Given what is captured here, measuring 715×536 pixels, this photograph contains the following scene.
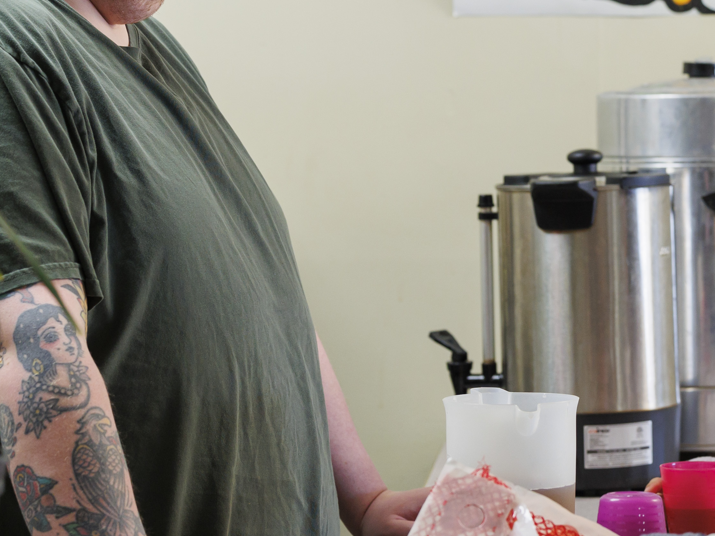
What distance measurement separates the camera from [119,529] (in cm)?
115

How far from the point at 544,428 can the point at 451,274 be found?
3.24 ft

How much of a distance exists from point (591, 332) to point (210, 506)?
2.00ft

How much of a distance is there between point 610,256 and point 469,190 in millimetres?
708

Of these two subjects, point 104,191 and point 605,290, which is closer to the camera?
point 104,191

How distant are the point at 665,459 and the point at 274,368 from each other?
25.3 inches

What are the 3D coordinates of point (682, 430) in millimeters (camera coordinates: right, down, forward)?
(459, 232, 1932)

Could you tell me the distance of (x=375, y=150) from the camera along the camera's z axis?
8.01 ft

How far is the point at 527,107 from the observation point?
2.41 m

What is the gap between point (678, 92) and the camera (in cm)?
193

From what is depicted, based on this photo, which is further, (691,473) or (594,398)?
(594,398)

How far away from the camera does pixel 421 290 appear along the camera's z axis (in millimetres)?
2453

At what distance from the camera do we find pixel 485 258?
1.93 meters

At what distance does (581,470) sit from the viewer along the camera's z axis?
174 cm

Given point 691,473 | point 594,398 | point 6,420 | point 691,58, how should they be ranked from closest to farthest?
1. point 6,420
2. point 691,473
3. point 594,398
4. point 691,58

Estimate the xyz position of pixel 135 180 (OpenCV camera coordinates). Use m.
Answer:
(-0.20, -0.08, 1.30)

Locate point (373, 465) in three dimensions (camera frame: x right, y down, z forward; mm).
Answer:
(27, 292, 2088)

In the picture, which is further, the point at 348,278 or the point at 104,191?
the point at 348,278

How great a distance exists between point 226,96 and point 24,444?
139cm

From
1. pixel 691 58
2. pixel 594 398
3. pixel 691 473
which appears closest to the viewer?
pixel 691 473

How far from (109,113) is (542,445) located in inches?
22.1

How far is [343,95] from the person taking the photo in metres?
2.44

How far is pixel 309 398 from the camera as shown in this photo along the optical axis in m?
1.46
